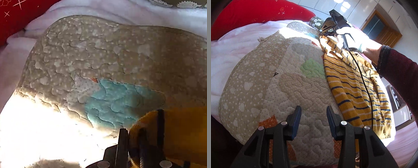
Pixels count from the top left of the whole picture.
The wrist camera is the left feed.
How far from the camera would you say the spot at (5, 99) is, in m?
0.242 metres.
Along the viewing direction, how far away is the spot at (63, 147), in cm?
17.2 centimetres.
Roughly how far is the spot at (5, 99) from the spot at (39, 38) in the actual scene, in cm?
12.2 centimetres.
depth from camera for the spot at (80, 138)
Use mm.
172 millimetres.
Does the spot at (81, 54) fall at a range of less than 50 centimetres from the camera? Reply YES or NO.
YES.
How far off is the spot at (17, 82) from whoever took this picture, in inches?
9.7 inches.
